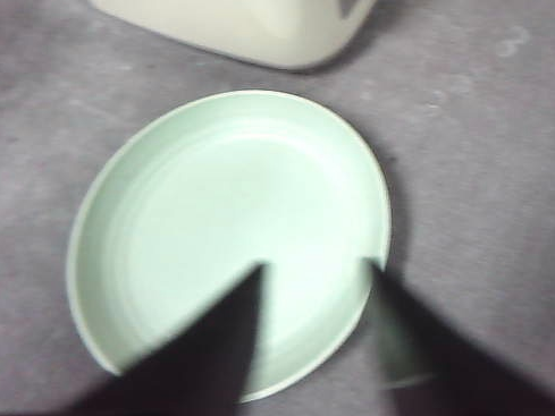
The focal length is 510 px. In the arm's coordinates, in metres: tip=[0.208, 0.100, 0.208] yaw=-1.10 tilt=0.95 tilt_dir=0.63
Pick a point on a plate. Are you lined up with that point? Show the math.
Plate: pixel (241, 179)
Spot straight below the gripper: (388, 389)
Error right in the image ≈ -0.090 m
Error up in the image ≈ 0.131 m
Image right, in the arm's axes = (cos(yaw), sin(yaw)) = (cos(-1.10), sin(-1.10)) = (0.454, -0.891)
Image up, in the arm's axes = (-sin(yaw), cos(yaw)) = (0.891, 0.454)
Move = error right · image right + error up · image up = -0.090 · (0.454, -0.891) + 0.131 · (0.891, 0.454) = (0.076, 0.140) m
Target = tip + move = (0.208, 0.100) + (0.076, 0.140) = (0.284, 0.240) m
Distance to move = √(0.076² + 0.140²) = 0.159 m
Lined up (within 0.02 m)? 0.159 ≥ 0.02, so no
